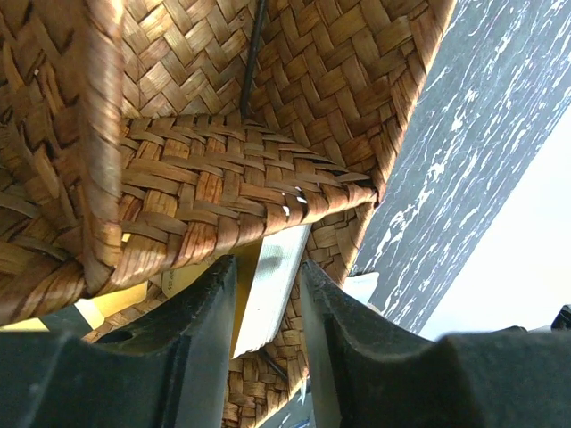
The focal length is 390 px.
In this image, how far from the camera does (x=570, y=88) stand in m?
0.716

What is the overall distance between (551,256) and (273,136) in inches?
32.46

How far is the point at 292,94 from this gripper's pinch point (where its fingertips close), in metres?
0.070

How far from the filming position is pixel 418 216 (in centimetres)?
43.8

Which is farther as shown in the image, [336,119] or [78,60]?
[336,119]

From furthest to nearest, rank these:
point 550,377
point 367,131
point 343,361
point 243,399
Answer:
point 243,399 → point 367,131 → point 343,361 → point 550,377

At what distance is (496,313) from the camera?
80.7cm

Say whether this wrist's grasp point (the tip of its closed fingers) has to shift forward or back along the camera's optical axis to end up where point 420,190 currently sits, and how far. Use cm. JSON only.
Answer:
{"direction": "forward", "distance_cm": 25.1}

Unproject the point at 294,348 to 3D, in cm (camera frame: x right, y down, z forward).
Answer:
(0.4, 6.3, 18.0)

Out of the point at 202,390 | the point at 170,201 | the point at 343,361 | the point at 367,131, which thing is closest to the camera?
the point at 343,361

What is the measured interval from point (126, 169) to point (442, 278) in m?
0.716

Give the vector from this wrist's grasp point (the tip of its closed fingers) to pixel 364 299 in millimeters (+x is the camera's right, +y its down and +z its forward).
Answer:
(92, 72, 266)

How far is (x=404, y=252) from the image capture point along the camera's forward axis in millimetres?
472

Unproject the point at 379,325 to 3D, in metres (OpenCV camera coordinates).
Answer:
(0.020, 0.024, 0.082)

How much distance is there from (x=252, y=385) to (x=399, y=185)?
0.234m

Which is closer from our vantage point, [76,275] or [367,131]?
[76,275]

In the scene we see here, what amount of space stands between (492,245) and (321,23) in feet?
2.694

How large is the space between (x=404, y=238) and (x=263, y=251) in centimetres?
33.9

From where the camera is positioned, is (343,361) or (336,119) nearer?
(343,361)

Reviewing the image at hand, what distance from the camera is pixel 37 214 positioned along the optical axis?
9.3 centimetres

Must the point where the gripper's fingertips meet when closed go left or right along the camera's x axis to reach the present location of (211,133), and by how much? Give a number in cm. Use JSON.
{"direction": "left", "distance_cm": 2.1}

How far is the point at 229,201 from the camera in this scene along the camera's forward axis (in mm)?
114

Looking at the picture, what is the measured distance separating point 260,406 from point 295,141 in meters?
0.123

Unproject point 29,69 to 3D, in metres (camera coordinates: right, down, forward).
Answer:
(-0.056, -0.031, 0.081)

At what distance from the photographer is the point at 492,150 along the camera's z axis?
0.534 meters

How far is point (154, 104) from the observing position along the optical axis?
0.141 meters

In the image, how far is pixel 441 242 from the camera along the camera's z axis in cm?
57.7
